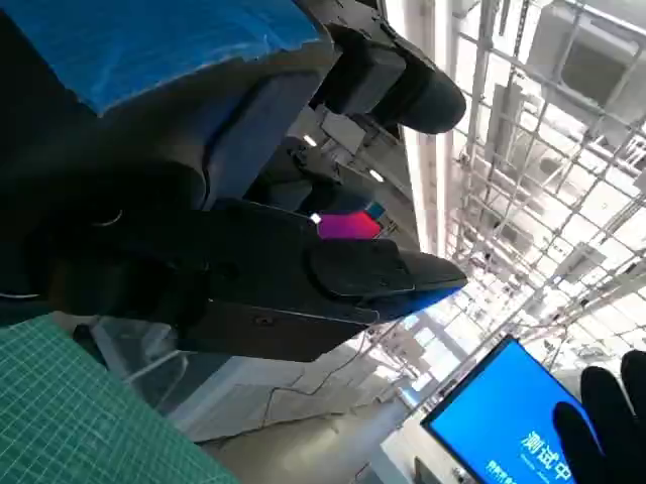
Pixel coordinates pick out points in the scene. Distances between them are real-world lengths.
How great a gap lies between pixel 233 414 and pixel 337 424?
1140 millimetres

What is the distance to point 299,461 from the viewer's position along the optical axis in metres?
1.73

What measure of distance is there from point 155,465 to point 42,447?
0.11m

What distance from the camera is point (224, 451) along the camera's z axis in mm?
1407

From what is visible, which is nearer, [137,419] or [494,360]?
[137,419]

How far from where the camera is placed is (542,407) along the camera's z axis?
0.94 metres

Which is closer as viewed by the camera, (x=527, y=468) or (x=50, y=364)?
(x=50, y=364)

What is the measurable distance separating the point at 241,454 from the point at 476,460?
907 mm

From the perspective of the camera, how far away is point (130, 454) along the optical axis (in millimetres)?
360

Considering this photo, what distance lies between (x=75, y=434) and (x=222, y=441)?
1257 millimetres

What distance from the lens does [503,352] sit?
95.9 centimetres

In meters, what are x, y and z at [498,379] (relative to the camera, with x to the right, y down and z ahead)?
(0.425, 0.326, 0.948)

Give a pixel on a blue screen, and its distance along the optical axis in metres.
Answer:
(506,413), 0.937 metres

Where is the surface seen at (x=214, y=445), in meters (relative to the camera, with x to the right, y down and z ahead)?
(-0.378, 0.709, 1.389)

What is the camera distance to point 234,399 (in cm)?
133.9

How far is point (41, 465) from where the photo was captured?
284mm

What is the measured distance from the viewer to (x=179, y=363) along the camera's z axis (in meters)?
1.23

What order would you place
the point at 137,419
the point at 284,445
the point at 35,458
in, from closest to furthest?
1. the point at 35,458
2. the point at 137,419
3. the point at 284,445
